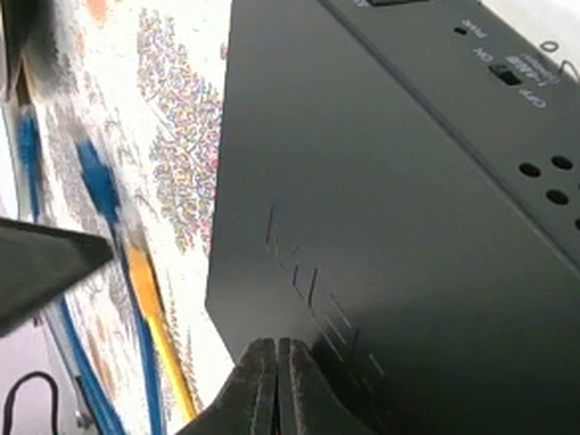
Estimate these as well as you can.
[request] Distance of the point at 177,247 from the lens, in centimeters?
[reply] 29.8 cm.
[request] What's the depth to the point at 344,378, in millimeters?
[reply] 131 mm.
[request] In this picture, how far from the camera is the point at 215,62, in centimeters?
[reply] 22.5 cm.
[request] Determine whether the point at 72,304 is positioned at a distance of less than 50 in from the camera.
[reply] Yep.
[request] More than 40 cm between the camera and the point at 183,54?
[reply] Nope.
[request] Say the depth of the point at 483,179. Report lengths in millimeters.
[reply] 91 mm.
